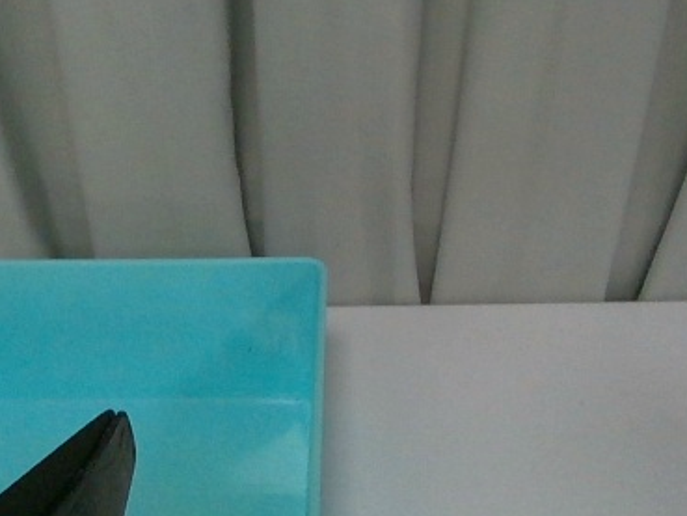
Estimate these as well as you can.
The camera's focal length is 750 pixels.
Which is the more distant of the turquoise tray at column 317, row 364 and the surface at column 185, row 153? -> surface at column 185, row 153
Which is the more distant of the surface at column 47, row 490 and the surface at column 669, row 34? -> surface at column 669, row 34
If I'm looking through this camera, how far away is the surface at column 578, row 189 in metres? Roughly is fine. Just the number. -> 0.52
0.77m: is the surface at column 259, row 172 farther than that from the camera? (Y/N) -> N.
For this image, determine the depth of the surface at column 388, row 162. [metres] Roughly is fine. Just the number. -> 0.50
Length of the straight line joining the turquoise tray at column 317, row 364 and the surface at column 669, row 34 in metres? Roughly is fine. Just the number. -> 0.31
please estimate depth for the surface at column 479, row 261
[metres] Roughly is fine. Just the number. -> 0.55
